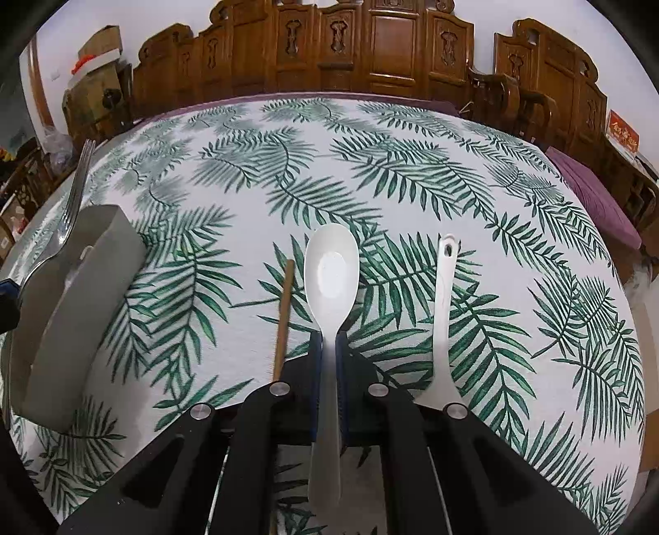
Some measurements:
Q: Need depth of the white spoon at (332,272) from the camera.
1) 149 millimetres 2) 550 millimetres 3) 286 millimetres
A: 1
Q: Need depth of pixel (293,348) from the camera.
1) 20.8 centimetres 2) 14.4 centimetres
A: 2
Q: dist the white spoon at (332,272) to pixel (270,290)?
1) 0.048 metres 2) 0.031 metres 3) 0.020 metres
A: 1
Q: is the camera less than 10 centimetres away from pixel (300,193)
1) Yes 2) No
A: 2
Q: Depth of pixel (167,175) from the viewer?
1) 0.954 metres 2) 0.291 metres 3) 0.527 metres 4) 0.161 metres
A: 2
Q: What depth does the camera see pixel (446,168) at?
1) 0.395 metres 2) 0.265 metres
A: 2
